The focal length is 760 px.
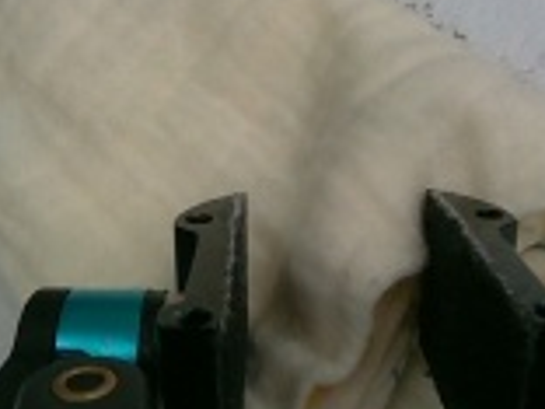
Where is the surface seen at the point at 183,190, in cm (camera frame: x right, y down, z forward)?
(-1.2, -0.2, 10.4)

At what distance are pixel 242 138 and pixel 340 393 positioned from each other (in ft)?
0.123

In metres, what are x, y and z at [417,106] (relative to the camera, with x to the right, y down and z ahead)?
(0.019, -0.012, 0.099)

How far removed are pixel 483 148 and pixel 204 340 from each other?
4.8 cm

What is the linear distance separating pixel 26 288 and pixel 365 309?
0.049 m

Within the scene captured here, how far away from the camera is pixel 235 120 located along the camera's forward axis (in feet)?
0.349

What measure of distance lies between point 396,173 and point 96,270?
0.042 meters

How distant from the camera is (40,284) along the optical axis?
4.10 inches

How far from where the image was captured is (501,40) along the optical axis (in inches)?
5.42

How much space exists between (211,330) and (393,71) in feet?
0.170

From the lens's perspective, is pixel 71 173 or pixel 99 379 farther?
pixel 71 173

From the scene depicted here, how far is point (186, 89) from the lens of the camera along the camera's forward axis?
0.110 m

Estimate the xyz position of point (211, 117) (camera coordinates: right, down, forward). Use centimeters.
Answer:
(-0.9, -1.2, 10.7)

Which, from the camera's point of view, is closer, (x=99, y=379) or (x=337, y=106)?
(x=99, y=379)

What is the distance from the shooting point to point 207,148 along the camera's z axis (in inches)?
4.16

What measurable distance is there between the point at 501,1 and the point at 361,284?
0.257ft

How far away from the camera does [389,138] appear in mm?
97

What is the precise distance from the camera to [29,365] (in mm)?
71

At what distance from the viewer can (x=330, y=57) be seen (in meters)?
0.106

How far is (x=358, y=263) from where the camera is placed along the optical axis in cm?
8.9
